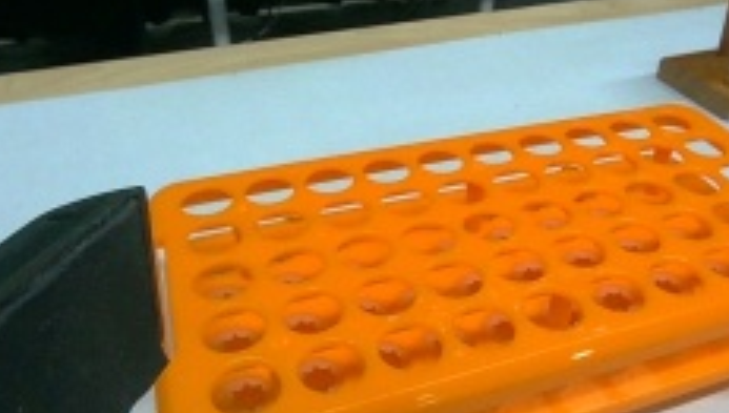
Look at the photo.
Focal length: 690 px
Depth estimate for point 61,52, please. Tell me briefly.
Somewhere near 1.875 metres.

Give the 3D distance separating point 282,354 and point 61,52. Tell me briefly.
1.904 metres

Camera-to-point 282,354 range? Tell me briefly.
Somewhere near 0.194 metres.

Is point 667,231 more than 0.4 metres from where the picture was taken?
no

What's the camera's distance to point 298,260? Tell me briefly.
Roughly 0.229 metres from the viewpoint.

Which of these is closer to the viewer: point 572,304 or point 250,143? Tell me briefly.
Point 572,304 sits closer.

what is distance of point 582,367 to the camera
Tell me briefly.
Depth: 0.194 metres.

